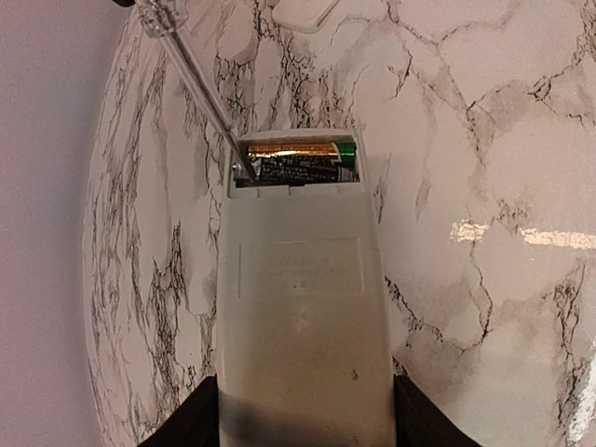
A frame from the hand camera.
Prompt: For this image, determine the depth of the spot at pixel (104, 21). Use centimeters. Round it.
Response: Close to 43cm.

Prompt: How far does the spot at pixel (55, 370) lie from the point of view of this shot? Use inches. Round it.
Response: Depth: 16in.

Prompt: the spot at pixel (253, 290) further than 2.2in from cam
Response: Yep.

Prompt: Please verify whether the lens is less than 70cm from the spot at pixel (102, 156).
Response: Yep.

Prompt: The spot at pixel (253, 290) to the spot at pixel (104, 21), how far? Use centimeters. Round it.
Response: ~65cm

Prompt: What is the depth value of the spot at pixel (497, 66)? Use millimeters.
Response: The camera is 115mm from the spot at pixel (497, 66).

